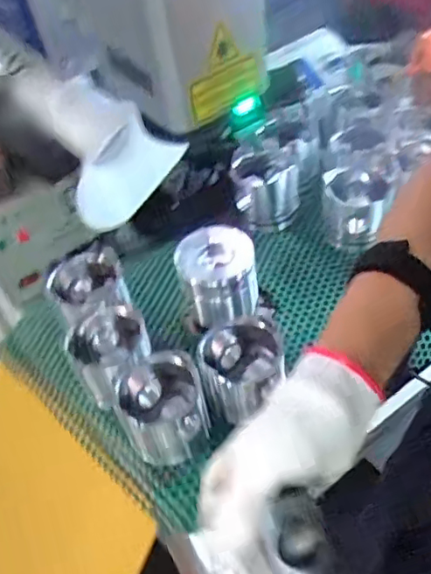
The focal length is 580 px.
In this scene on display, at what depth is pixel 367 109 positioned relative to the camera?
978 mm

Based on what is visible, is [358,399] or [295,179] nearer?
[358,399]

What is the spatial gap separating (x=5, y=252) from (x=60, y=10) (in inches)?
13.24

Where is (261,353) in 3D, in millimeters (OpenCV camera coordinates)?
(55, 80, 672)

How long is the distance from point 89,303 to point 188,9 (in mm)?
325

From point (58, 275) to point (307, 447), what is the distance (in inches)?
20.44

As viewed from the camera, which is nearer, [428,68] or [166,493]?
[166,493]

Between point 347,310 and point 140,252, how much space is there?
597 millimetres

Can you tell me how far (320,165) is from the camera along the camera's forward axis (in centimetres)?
95.2

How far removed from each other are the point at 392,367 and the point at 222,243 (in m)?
0.38

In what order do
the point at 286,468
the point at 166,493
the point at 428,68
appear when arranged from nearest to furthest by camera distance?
the point at 286,468
the point at 166,493
the point at 428,68

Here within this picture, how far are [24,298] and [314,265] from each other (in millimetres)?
412

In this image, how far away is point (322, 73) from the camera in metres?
1.15

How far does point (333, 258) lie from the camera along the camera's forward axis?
32.68 inches

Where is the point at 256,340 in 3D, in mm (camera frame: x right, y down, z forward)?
(48, 64, 668)

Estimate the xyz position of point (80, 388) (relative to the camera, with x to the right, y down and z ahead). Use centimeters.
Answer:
(-16.2, 12.6, 70.5)

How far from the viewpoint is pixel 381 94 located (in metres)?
1.02

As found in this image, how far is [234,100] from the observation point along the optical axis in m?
0.52

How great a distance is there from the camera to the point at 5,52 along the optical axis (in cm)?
84.2

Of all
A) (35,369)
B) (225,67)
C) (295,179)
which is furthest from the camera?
(295,179)

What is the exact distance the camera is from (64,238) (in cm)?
84.4

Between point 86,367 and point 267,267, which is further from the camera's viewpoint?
point 267,267

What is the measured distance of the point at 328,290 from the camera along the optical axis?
2.578ft
